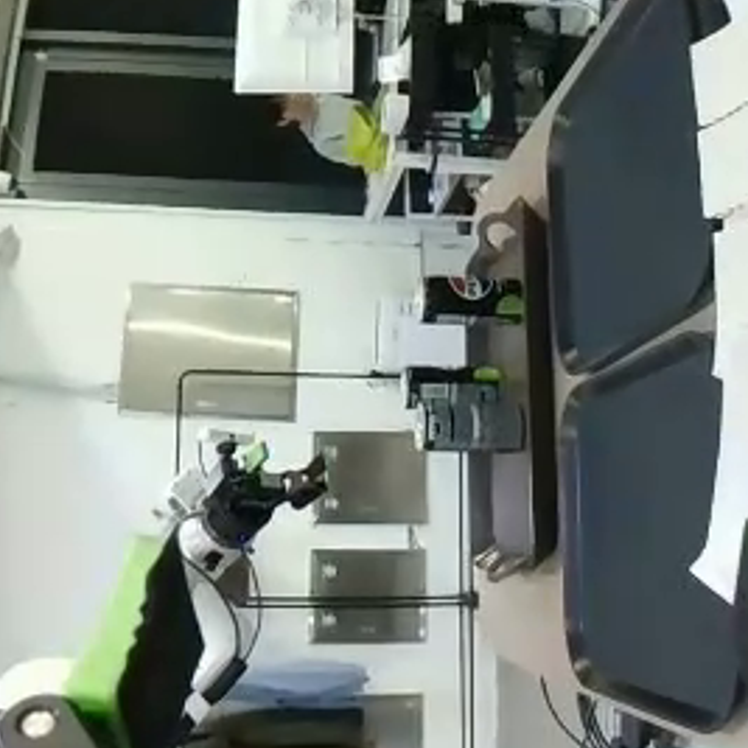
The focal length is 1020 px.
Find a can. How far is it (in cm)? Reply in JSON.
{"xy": [446, 298], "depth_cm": 105.3}
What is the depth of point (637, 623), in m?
0.722
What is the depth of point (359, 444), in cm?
384.4
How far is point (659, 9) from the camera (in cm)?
74.7
